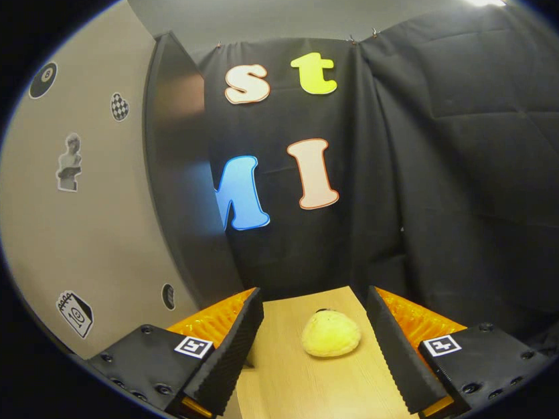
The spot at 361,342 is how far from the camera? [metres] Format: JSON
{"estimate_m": 0.468}
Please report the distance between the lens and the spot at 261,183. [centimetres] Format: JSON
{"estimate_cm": 82.6}
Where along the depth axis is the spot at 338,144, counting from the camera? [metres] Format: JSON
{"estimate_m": 0.828}
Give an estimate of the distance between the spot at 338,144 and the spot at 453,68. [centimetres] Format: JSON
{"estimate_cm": 60.1}
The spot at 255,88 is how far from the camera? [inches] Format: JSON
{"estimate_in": 30.2}
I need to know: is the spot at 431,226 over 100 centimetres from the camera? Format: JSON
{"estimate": false}
